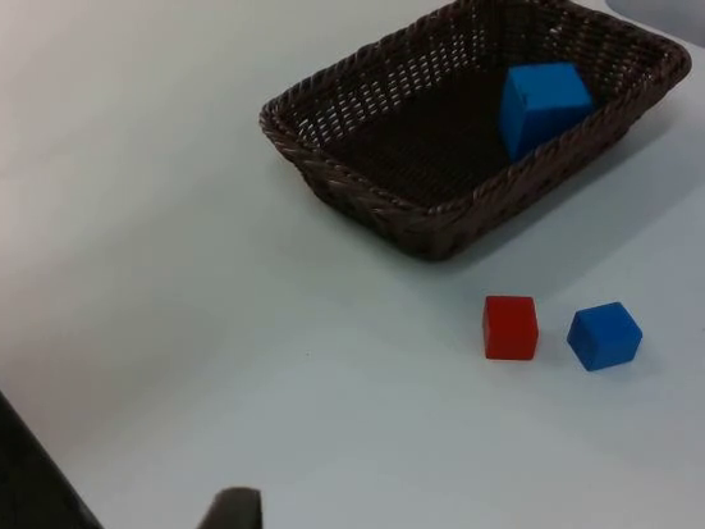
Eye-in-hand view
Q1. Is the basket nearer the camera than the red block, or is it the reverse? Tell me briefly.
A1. Going with the red block.

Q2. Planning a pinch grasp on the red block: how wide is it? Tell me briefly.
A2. Roughly 31 millimeters.

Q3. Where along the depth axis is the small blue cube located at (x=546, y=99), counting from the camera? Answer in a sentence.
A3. The depth is 561 millimeters.

